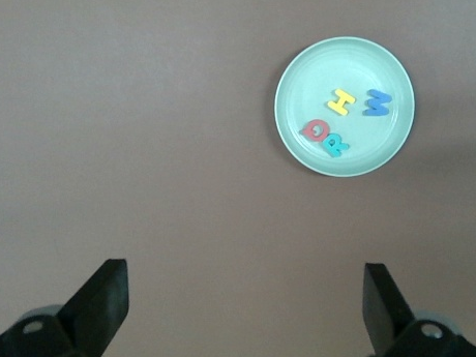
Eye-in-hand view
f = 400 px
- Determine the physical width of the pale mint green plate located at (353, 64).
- 7.9 inches
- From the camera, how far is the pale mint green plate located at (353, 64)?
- 23.0 inches
